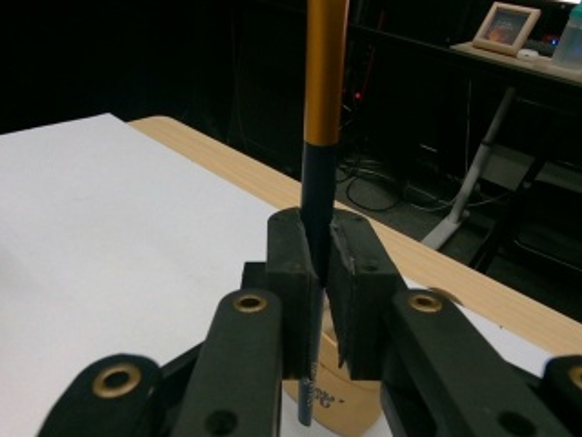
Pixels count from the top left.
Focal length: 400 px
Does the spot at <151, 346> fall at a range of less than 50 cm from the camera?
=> Yes.
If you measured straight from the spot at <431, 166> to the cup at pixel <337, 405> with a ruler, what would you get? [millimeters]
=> Between the spot at <431, 166> and the cup at pixel <337, 405>, the distance is 1833 mm.
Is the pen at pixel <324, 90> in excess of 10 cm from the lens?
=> No.
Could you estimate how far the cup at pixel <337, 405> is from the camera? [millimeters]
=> The distance between the lens and the cup at pixel <337, 405> is 234 mm.
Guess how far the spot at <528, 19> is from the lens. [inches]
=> Looking through the camera, the spot at <528, 19> is about 40.9 in away.
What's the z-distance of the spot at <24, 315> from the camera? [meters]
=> Measured from the camera, the spot at <24, 315> is 0.291 m away.
